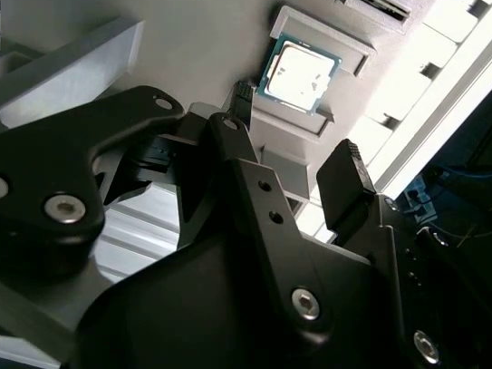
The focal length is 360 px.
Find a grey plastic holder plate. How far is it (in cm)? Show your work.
Location: (356, 54)
Endpoints: (276, 20), (368, 62)
Size in pixels = √((368 − 276)² + (62 − 20)²) = 101 px
True size ≈ 5.6 cm
Depth = focal length × true size / size in pixels = 360 × 5.6 / 101 = 20.0 cm
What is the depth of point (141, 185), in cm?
11.7
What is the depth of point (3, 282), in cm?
6.0
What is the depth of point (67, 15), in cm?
20.1
